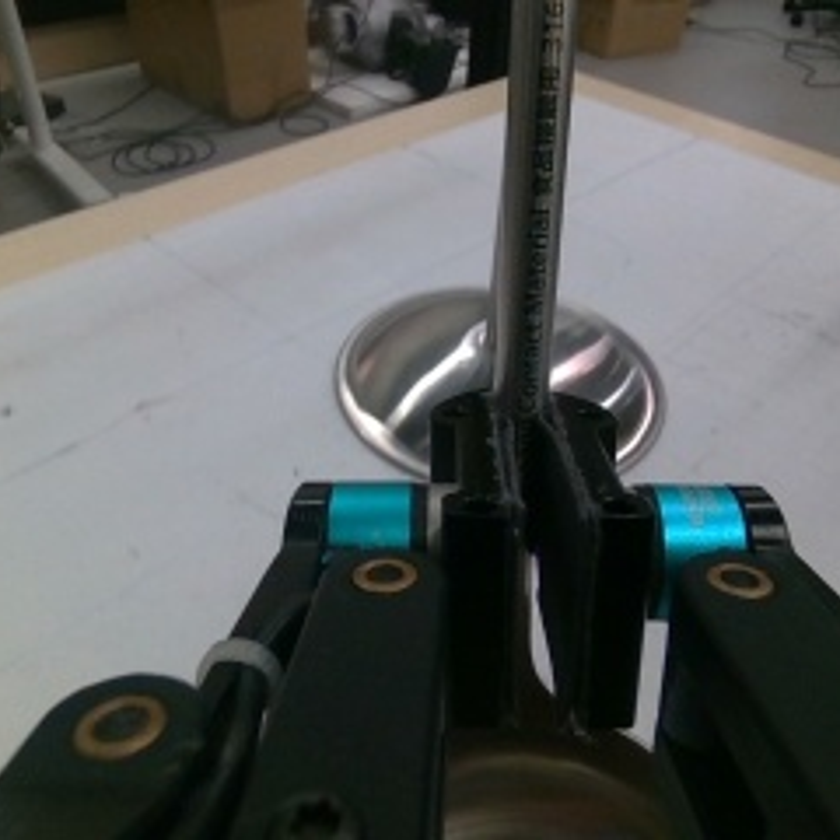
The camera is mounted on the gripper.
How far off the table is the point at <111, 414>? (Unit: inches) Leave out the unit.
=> 0.0
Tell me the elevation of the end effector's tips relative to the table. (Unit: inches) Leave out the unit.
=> 5.4
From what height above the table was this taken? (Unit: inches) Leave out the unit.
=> 8.5
